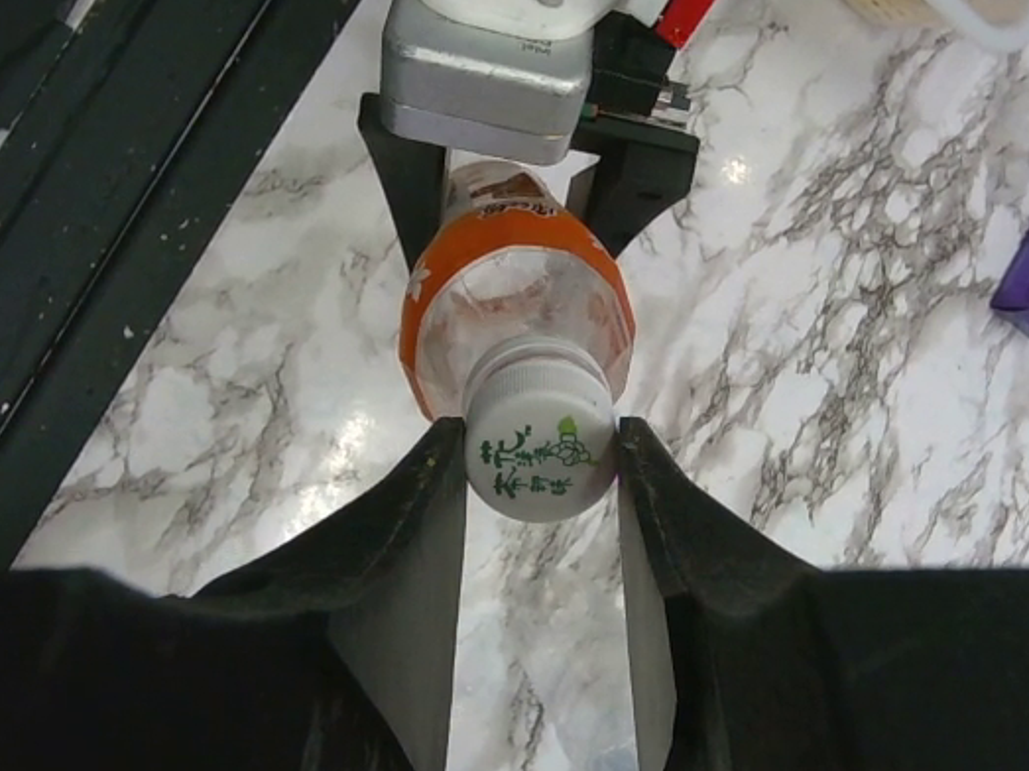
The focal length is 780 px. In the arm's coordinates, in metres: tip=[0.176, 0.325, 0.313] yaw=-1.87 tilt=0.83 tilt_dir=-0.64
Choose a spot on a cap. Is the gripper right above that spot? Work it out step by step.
Cap: pixel (538, 394)
Where the gripper would land: (544, 436)
Offset right in the image ≈ -0.005 m
Offset up in the image ≈ 0.011 m
Image right, in the arm's axes = (cos(yaw), sin(yaw)) = (cos(-1.87), sin(-1.87)) = (-0.295, -0.956)
Image up, in the arm's axes = (-sin(yaw), cos(yaw)) = (0.956, -0.295)
Move = offset right * image right + offset up * image up = -0.005 * (-0.295, -0.956) + 0.011 * (0.956, -0.295) = (0.012, 0.002) m
New position = tip + move = (0.176, 0.325) + (0.012, 0.002) = (0.188, 0.327) m
Length of the move = sqrt(0.012^2 + 0.002^2) = 0.012 m
Lined up (within 0.02 m)? 0.012 < 0.02, so yes
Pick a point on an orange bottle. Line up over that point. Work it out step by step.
Orange bottle: pixel (520, 345)
Where the gripper would land: (544, 436)
Offset right in the image ≈ -0.004 m
Offset up in the image ≈ 0.017 m
Image right, in the arm's axes = (cos(yaw), sin(yaw)) = (cos(-1.87), sin(-1.87)) = (-0.295, -0.956)
Image up, in the arm's axes = (-sin(yaw), cos(yaw)) = (0.956, -0.295)
Move = offset right * image right + offset up * image up = -0.004 * (-0.295, -0.956) + 0.017 * (0.956, -0.295) = (0.017, -0.001) m
New position = tip + move = (0.176, 0.325) + (0.017, -0.001) = (0.193, 0.324) m
Length of the move = sqrt(0.017^2 + (-0.001)^2) = 0.017 m
Lined up before moving (within 0.02 m)? 0.017 < 0.02, so yes
